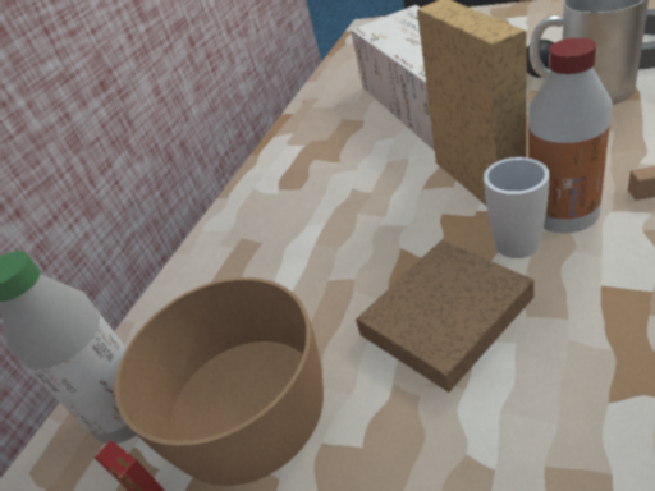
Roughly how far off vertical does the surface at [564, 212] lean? 0 degrees.
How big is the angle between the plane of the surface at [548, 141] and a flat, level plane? 90 degrees.
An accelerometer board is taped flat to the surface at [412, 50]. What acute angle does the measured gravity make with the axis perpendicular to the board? 0 degrees.
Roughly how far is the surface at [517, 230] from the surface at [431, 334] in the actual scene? 4.4 in.
